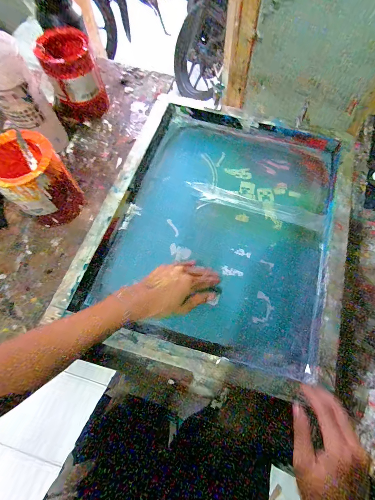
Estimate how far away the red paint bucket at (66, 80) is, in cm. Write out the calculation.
Opposite edges: (54, 27), (88, 120)
Actual size ≈ 21.9 cm
Size in the image = sqrt((88 - 54)^2 + (120 - 27)^2) = 99 px
Focal length ≈ 260 px
Depth = focal length * actual size / size in the image = 260 * 21.9 / 99 = 57.5 cm
